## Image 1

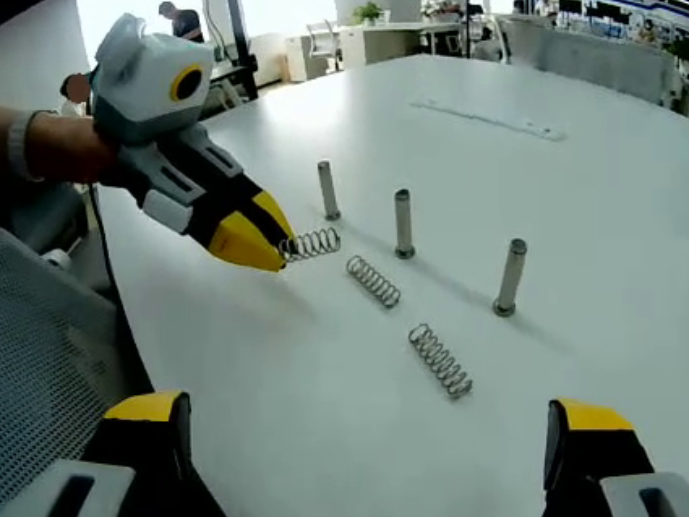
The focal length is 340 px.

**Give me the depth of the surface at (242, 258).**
20.8 centimeters

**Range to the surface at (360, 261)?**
27.6 centimeters

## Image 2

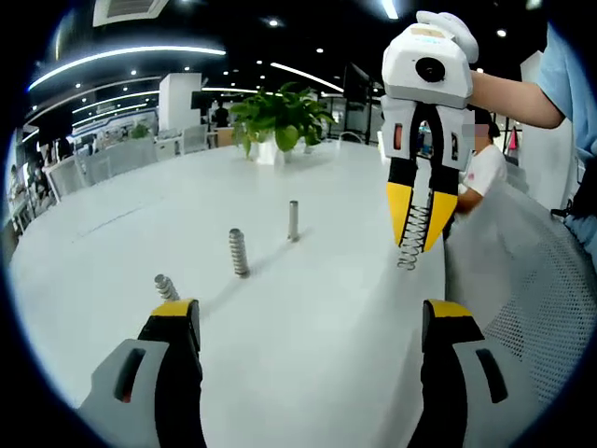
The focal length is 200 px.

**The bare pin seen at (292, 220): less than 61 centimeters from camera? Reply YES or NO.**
YES

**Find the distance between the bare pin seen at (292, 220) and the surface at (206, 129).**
326.5 centimeters

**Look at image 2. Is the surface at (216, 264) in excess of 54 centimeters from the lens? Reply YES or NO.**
NO

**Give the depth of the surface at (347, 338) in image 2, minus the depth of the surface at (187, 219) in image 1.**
-3.9 centimeters

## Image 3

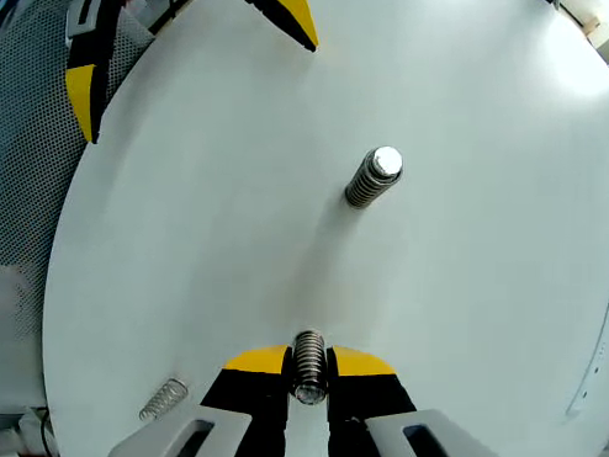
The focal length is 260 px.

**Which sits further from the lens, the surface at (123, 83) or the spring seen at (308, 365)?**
the surface at (123, 83)

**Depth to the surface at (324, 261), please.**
14.3 centimeters

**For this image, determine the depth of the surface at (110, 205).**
14.6 centimeters

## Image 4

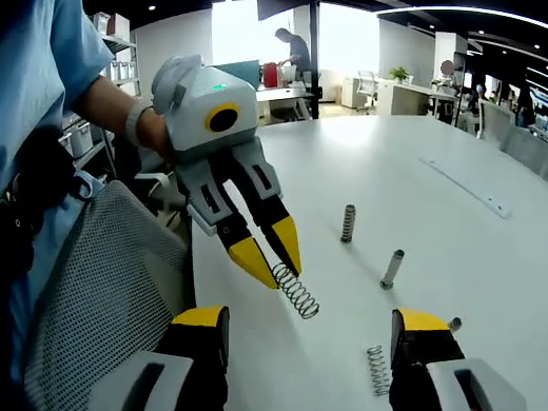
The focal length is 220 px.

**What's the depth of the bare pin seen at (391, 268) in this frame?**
21.3 centimeters

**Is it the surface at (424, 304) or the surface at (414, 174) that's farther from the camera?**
the surface at (414, 174)

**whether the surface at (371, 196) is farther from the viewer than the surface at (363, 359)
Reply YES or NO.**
YES

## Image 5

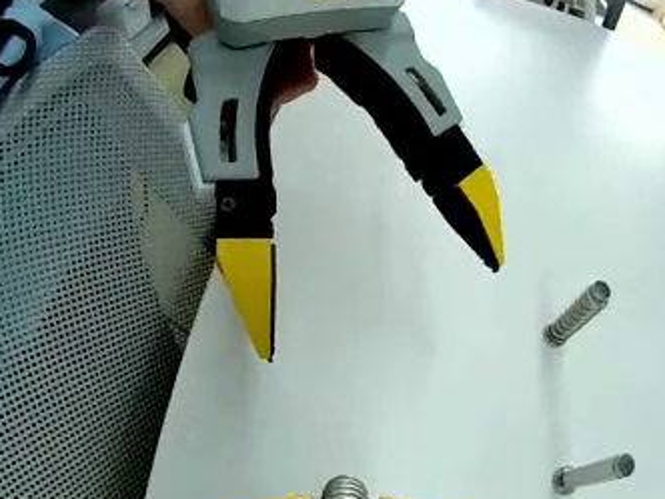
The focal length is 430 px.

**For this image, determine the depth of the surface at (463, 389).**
21.7 centimeters

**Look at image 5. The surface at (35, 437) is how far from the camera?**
16.9 centimeters

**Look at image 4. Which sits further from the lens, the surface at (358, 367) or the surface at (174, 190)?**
the surface at (174, 190)

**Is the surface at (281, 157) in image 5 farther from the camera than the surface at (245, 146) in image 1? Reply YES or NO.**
NO

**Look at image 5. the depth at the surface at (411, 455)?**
19.6 centimeters

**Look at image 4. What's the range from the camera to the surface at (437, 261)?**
24.2 centimeters

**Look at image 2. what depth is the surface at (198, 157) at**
85.7 centimeters

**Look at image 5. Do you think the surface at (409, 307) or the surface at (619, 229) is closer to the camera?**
the surface at (409, 307)

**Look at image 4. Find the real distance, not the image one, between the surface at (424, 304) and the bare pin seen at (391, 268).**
6.7 centimeters

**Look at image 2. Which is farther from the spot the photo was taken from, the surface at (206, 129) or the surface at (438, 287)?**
the surface at (206, 129)

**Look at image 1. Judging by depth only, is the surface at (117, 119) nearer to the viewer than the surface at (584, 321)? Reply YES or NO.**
YES

